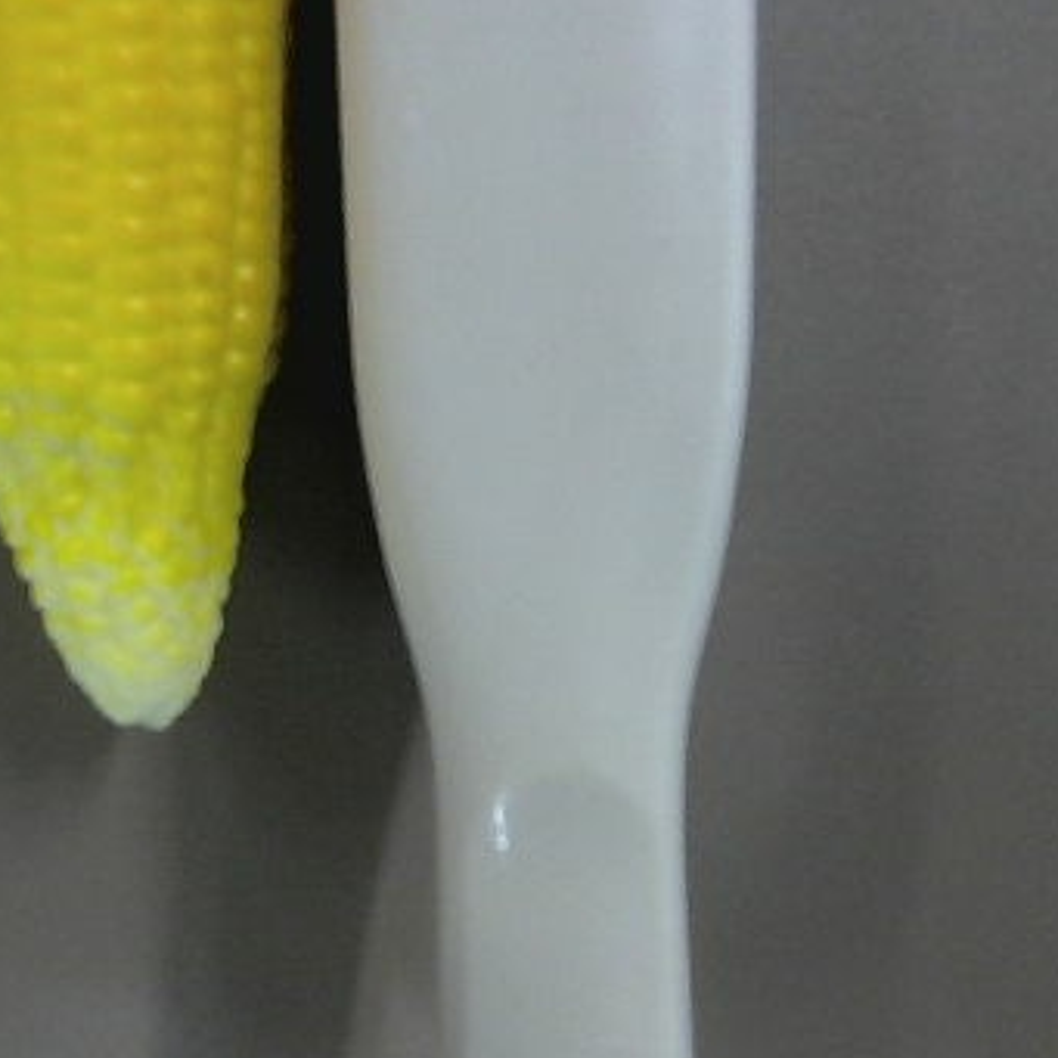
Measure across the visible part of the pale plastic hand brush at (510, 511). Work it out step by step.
Real span: about 2.9 cm
Endpoints: (380, 511), (727, 511)
Apparent span = 727 - 380 = 347 px
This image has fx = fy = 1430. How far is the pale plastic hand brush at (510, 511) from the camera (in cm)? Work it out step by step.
Distance = focal length * real span / apparent span = 1430 * 2.9 / 347 = 12.0 cm
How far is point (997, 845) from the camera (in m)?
0.201
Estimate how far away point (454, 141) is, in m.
0.113
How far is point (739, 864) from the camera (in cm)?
19.3
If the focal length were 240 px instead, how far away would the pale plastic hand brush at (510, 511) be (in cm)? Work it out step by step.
Distance = focal length * real span / apparent span = 240 * 2.9 / 347 = 2.0 cm
